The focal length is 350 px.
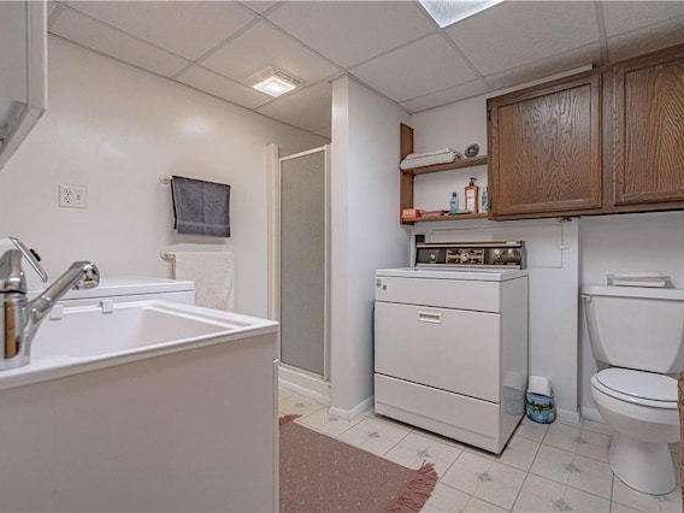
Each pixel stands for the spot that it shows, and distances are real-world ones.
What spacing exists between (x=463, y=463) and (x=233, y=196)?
220 centimetres

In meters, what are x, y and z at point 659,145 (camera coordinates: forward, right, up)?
(1.65, 1.51, 0.53)

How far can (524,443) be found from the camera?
1.87 meters

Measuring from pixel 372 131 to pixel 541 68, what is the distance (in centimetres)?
105

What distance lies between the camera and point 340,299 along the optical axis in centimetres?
225

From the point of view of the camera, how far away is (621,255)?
6.61ft

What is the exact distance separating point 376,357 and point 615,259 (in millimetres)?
1527

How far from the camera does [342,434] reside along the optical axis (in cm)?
201

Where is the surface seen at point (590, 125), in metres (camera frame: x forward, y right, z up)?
(1.83, 1.31, 0.69)

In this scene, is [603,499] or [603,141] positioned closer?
[603,499]

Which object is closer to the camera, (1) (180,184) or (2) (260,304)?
(1) (180,184)

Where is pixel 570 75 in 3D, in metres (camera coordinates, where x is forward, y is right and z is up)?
(2.04, 1.33, 1.06)

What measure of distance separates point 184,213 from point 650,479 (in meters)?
2.74

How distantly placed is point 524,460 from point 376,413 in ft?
2.79

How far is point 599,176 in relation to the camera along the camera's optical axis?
1.81 metres

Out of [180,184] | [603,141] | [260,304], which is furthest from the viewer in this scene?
[260,304]

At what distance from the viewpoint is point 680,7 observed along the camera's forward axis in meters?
1.53

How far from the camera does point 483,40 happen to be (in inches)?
71.2

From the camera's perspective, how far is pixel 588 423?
6.78 ft

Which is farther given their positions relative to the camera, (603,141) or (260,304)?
(260,304)

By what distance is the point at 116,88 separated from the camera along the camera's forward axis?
6.70ft

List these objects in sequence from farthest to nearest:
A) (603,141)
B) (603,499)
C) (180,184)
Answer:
(180,184), (603,141), (603,499)

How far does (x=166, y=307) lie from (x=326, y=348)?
1.45m
